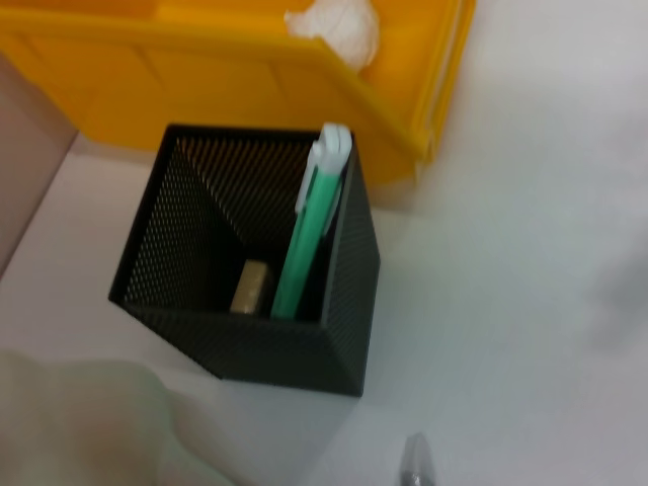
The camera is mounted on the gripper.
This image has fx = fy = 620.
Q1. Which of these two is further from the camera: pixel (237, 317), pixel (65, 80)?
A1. The more distant is pixel (65, 80).

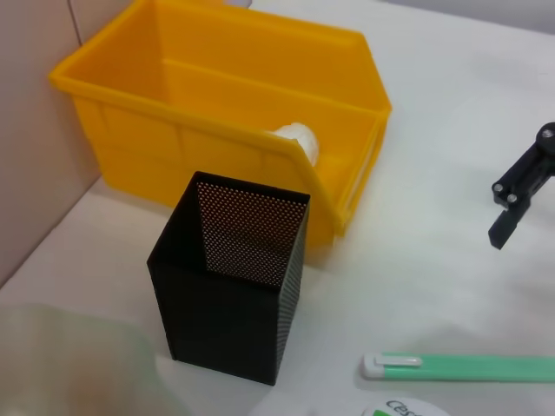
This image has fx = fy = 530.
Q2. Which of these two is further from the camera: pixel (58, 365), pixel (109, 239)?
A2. The more distant is pixel (109, 239).

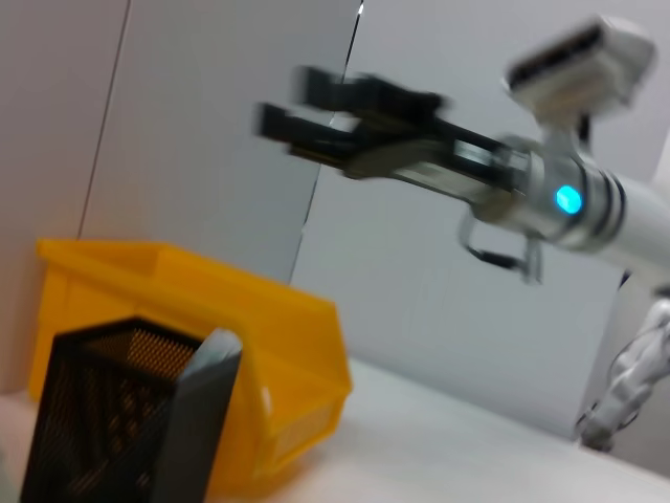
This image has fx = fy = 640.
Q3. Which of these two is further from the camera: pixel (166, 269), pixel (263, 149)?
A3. The more distant is pixel (263, 149).

